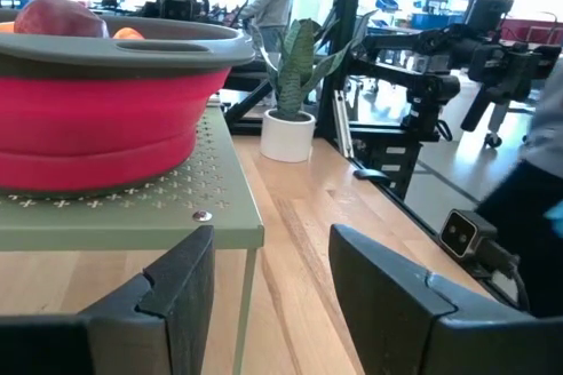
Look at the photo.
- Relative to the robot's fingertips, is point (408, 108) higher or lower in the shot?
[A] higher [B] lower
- A
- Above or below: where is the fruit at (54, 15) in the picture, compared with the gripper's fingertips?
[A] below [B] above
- B
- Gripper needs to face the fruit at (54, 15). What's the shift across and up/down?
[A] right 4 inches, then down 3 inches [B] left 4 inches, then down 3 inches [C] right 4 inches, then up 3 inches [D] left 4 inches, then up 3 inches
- D
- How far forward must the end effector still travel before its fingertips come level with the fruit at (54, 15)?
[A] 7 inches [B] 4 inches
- B
